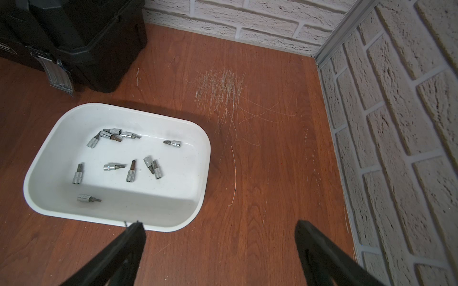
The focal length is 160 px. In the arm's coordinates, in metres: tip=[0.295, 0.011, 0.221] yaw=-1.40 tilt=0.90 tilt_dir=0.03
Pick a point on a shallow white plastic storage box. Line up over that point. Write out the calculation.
Shallow white plastic storage box: at (163, 203)
Where the gripper would land: (201, 222)
Error right in the image ≈ -0.071 m
Error up in the image ≈ 0.029 m
Image right, in the arm's axes = (cos(yaw), sin(yaw)) = (cos(-1.40), sin(-1.40)) = (0.170, -0.985)
Image up, in the arm's axes = (-sin(yaw), cos(yaw)) = (0.985, 0.170)
Move = error right × image right + error up × image up = -0.071 × (0.170, -0.985) + 0.029 × (0.985, 0.170) = (0.016, 0.075) m
Goal = tip + move = (0.295, 0.011) + (0.016, 0.075) = (0.311, 0.086) m
Length of the move = √(0.016² + 0.075²) = 0.077 m
Lined up before moving (within 0.02 m)? 0.077 ≥ 0.02, so no
